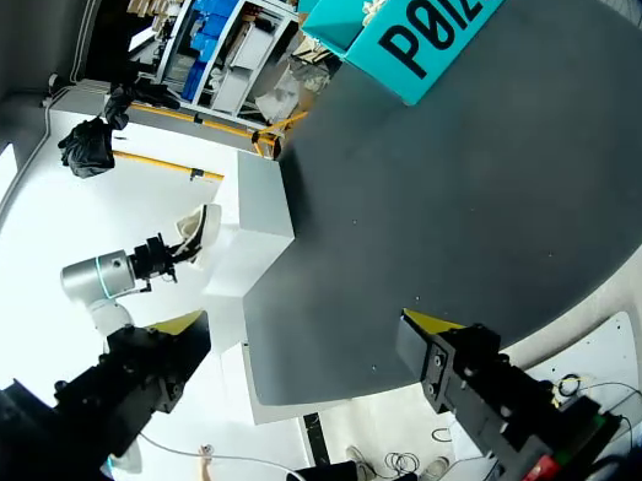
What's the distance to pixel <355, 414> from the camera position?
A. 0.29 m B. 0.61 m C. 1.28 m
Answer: C
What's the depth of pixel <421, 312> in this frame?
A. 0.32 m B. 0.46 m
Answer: A
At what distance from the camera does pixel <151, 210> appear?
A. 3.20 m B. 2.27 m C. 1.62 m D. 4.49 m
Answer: C
